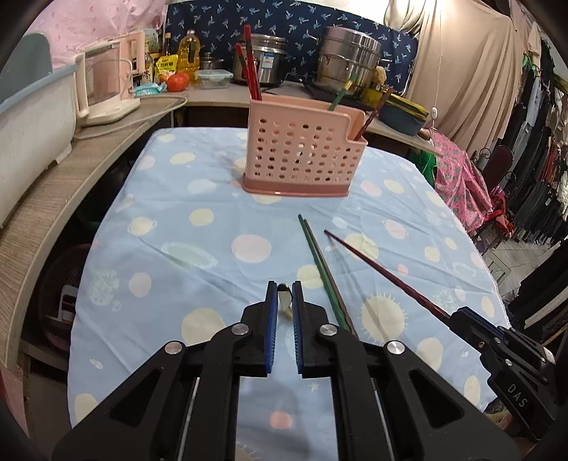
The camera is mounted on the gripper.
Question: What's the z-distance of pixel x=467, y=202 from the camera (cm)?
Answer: 79.1

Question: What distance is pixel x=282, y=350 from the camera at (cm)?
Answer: 18.7

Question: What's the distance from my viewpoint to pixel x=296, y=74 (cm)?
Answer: 103.9

